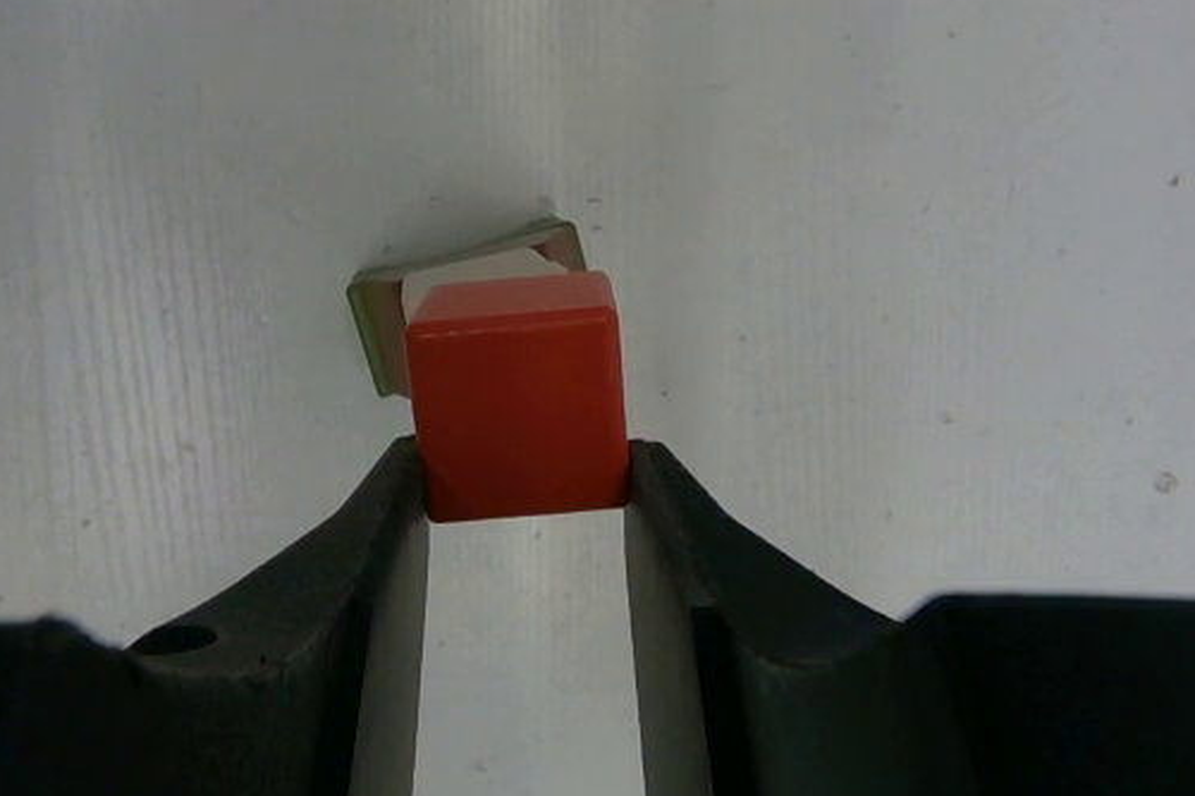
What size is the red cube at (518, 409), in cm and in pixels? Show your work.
Actual size ≈ 3.6 cm
Edges: (507, 280), (528, 514)
Size in pixels = sqrt((528 - 507)^2 + (514 - 280)^2) = 235 px
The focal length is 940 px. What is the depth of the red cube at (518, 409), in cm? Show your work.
Distance = focal length * actual size / size in pixels = 940 * 3.6 / 235 = 14.4 cm
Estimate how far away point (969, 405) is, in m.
0.290
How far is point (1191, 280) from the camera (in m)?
0.294
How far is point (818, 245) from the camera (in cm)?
27.6
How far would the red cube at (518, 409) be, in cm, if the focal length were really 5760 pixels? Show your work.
Distance = focal length * actual size / size in pixels = 5760 * 3.6 / 235 = 88.2 cm
